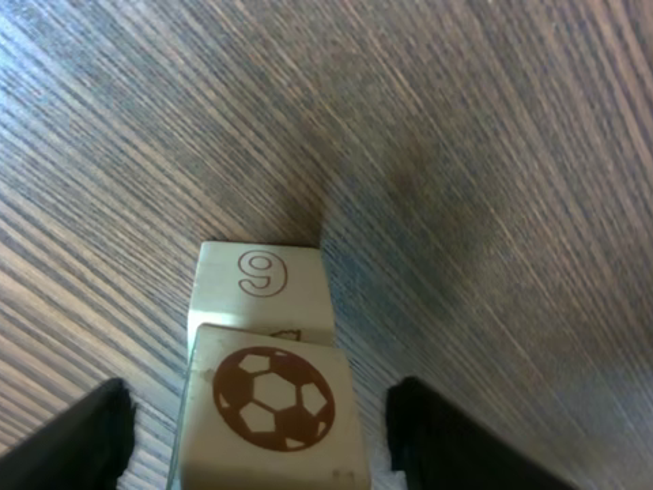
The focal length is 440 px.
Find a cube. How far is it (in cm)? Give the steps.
Pixel: (270, 430)
Edge pixels: (182, 407), (355, 407)
Span in the image = 355 - 182 = 173 px
True span ≈ 2.8 cm
Distance from the camera = focal length × true span / span in the image = 440 × 2.8 / 173 = 7.1 cm
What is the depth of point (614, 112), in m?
0.097
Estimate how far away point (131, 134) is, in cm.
9.8
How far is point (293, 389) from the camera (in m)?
0.073
